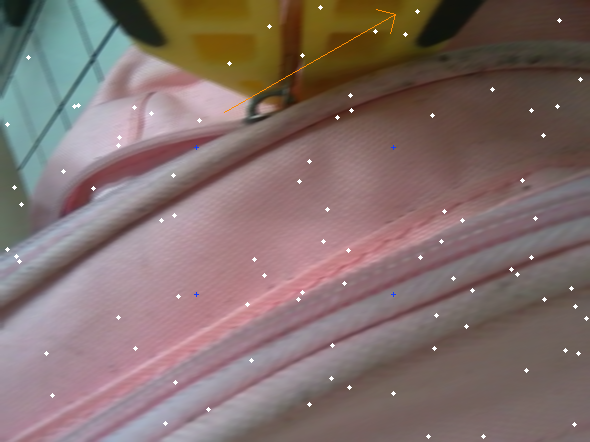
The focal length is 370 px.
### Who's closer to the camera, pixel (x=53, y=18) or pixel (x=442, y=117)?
pixel (x=442, y=117)

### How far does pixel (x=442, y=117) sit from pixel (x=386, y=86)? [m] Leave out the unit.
0.012

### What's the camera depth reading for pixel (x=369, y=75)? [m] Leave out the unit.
0.069

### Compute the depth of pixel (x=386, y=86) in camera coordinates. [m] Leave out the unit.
0.068

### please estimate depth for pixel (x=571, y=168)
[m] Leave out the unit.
0.060

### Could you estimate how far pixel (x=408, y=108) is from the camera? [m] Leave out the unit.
0.069

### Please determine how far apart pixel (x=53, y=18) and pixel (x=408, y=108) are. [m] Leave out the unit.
0.469

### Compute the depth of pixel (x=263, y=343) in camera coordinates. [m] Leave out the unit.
0.062

